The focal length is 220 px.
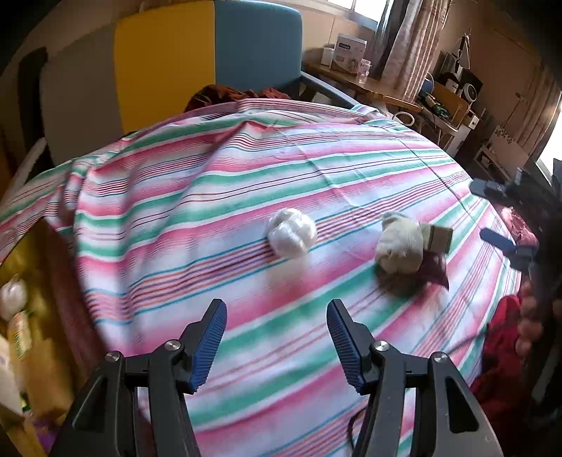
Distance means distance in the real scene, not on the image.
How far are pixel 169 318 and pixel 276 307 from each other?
94mm

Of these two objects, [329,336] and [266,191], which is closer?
[329,336]

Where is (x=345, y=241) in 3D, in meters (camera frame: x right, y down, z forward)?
(0.079, -0.005, 0.239)

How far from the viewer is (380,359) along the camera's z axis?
0.217 feet

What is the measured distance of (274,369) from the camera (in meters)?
0.15

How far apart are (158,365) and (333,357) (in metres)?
0.15

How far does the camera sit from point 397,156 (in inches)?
15.49

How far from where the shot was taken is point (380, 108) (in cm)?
82.7

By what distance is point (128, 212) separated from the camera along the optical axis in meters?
0.22

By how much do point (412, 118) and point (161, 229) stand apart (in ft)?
3.73

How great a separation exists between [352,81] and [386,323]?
1010 mm

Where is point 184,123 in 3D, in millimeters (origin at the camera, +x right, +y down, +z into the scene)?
(-144, -192, 278)

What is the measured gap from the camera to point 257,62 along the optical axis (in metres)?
0.62

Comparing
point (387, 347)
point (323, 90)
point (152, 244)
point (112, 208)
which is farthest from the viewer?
point (323, 90)

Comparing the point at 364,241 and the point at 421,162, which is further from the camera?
the point at 421,162

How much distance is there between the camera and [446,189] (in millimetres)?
370

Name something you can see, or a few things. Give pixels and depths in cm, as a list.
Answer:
- striped bedsheet (316, 158): 32.2 cm
- purple pouch (436, 269): 20.1 cm
- small yellow-green box (437, 237): 18.8 cm
- white balled sock (292, 232): 18.6 cm
- cluttered wooden table (355, 81): 74.8 cm

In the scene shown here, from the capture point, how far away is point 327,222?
0.825 feet
